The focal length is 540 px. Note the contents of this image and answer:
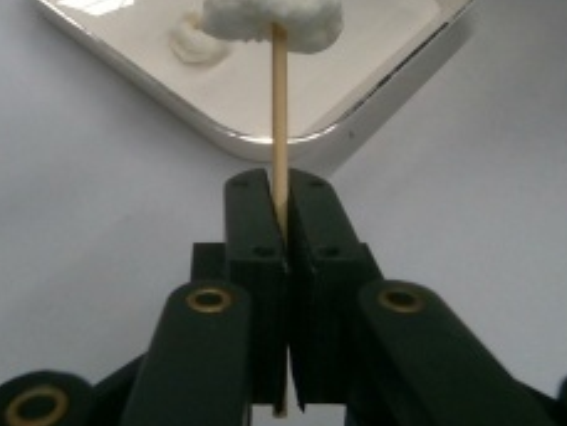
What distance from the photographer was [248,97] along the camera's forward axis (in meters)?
0.195

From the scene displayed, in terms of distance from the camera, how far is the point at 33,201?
0.520ft

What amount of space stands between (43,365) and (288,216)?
8.8 cm

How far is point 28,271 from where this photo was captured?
0.146 m

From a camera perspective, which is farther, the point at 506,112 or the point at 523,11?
the point at 523,11

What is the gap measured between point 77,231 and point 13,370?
0.043 metres

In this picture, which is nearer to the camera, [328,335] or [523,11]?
[328,335]

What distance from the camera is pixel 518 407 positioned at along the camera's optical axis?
0.173 ft

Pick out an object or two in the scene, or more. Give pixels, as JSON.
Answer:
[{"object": "thin wooden skewer", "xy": [278, 73]}]

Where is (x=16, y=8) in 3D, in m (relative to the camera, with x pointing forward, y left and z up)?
(0.205, 0.110, 0.084)

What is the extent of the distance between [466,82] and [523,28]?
53mm

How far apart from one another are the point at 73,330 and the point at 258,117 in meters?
0.096

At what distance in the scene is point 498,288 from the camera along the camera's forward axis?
0.171m

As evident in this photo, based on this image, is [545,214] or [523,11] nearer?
[545,214]

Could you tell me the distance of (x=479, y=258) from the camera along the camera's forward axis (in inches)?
6.92

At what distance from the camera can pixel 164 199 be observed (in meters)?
0.167

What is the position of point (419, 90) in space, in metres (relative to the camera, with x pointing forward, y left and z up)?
(0.214, -0.052, 0.048)

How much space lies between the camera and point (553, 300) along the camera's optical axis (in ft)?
0.563
